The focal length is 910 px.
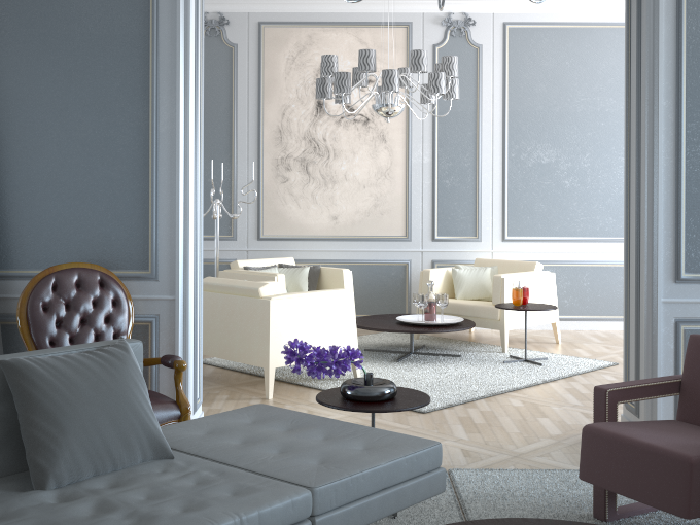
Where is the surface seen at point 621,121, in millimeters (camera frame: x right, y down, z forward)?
(2273, -1179, 7620)

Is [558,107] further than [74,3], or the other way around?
[558,107]

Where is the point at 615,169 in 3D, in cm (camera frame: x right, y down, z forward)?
(222, -78, 765)

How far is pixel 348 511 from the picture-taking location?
2.48m

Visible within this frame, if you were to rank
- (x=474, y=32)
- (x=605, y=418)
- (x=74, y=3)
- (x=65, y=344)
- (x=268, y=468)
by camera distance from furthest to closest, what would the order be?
(x=474, y=32)
(x=74, y=3)
(x=65, y=344)
(x=605, y=418)
(x=268, y=468)

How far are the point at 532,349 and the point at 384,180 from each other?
1905mm

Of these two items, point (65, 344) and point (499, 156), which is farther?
point (499, 156)

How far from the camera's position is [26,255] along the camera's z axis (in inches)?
159

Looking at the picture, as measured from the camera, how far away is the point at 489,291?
278 inches

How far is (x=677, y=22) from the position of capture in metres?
3.97

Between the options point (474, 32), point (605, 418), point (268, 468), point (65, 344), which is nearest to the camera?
point (268, 468)

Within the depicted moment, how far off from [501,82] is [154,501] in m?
6.00

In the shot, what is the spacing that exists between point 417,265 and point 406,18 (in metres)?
2.08

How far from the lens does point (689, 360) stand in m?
3.30

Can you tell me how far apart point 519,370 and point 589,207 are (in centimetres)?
230

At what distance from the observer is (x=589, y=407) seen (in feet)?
16.2

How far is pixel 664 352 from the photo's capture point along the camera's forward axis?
13.4ft

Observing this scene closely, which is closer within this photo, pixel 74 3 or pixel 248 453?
pixel 248 453

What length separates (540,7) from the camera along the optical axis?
297 inches

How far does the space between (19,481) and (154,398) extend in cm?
123

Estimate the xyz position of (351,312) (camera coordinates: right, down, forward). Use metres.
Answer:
(0.01, 0.30, 5.52)

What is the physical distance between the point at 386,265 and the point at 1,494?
557cm

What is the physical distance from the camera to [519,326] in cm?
667
